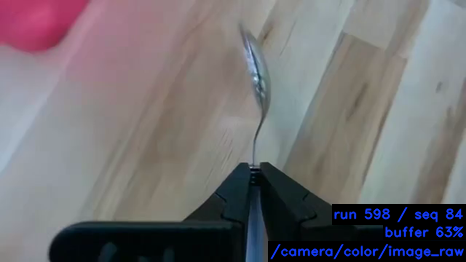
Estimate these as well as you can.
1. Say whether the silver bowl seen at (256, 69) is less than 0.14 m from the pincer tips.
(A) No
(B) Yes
B
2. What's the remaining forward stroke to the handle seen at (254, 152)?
0.022 m
